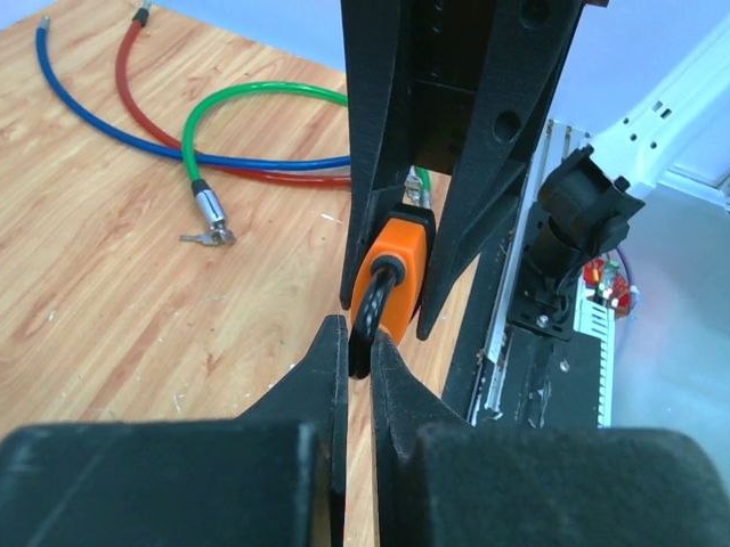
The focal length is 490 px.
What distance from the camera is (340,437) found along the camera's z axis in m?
0.071

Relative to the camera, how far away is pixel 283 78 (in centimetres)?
71.4

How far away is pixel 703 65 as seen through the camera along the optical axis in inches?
15.54

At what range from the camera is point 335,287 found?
50.7 cm

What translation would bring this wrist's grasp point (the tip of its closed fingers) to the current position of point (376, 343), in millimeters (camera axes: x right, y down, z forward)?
(3, -2, -19)

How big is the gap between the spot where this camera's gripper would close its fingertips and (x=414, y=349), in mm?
338

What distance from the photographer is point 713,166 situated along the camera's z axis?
726mm

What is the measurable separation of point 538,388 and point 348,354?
0.405 metres

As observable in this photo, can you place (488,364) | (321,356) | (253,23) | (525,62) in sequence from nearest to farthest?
1. (321,356)
2. (525,62)
3. (488,364)
4. (253,23)

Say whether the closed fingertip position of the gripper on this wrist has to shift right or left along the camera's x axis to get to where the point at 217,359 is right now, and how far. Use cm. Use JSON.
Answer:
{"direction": "left", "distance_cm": 13.2}

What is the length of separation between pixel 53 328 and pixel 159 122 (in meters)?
0.299

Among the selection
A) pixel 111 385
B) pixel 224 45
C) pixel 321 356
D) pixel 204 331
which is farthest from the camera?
pixel 224 45

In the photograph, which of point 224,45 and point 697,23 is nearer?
point 697,23

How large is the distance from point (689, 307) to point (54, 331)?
672mm

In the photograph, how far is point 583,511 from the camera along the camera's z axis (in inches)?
1.21

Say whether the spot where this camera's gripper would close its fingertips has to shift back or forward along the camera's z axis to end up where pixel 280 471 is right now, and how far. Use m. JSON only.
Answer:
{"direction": "back", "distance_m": 0.110}

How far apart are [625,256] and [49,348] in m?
0.628

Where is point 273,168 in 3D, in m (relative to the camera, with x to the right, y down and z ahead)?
(-0.107, -0.123, 0.578)

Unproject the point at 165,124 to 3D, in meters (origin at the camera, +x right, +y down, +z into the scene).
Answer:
(-0.247, -0.185, 0.612)

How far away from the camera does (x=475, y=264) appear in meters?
0.557

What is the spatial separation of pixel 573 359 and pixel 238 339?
0.333m

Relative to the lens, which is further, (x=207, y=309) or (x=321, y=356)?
(x=207, y=309)

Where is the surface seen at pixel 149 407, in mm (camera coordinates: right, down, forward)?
(-177, 110, 403)

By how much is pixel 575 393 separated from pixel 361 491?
23.2cm

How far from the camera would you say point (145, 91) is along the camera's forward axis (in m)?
0.643

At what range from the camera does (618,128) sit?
0.438 meters

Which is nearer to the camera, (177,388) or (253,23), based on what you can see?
(177,388)
